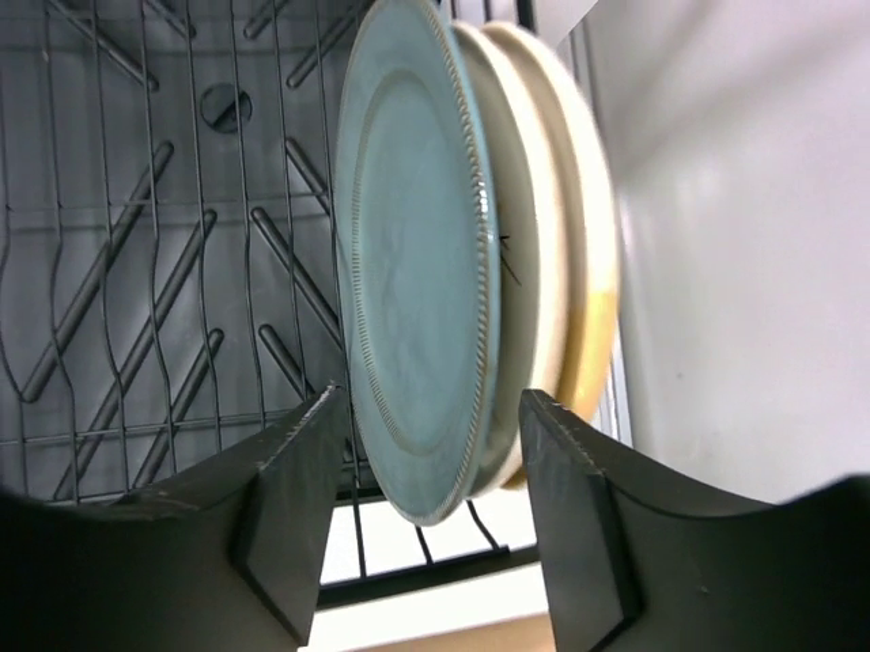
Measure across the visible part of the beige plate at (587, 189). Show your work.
Physical size ≈ 12.5 cm
Edges: (533, 37), (603, 387)
Size in the image = √((603 − 533)² + (387 − 37)²) = 357 px
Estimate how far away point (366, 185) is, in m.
0.273
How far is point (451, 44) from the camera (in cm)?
15.4
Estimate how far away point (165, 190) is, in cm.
34.6
